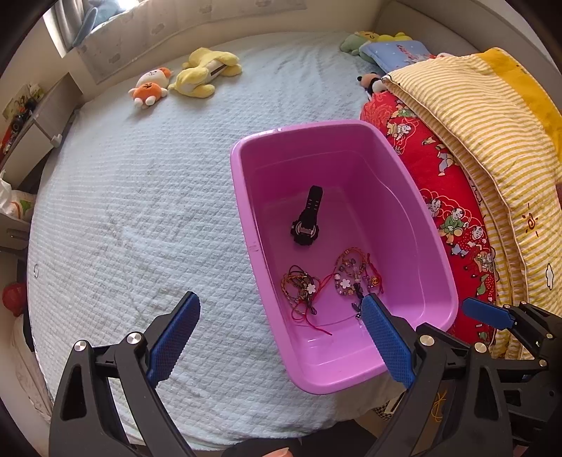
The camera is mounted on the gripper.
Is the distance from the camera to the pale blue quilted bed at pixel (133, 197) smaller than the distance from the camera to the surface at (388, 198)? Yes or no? No
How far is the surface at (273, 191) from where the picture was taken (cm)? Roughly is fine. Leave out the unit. 43
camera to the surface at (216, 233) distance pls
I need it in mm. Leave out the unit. 439
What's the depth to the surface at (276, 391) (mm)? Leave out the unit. 340
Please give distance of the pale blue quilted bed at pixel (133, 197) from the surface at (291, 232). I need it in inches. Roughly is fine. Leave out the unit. 17
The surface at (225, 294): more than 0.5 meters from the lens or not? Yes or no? No
